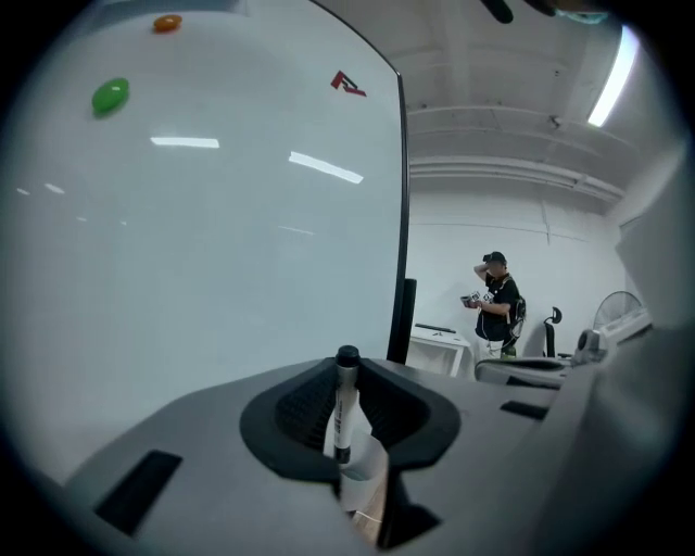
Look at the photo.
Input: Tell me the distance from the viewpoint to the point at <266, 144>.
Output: 9.9 cm.
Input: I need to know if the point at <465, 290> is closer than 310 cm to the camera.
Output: Yes.
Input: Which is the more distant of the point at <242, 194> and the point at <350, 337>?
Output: The point at <350, 337>.
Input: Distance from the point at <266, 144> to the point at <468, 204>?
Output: 277.4 cm.
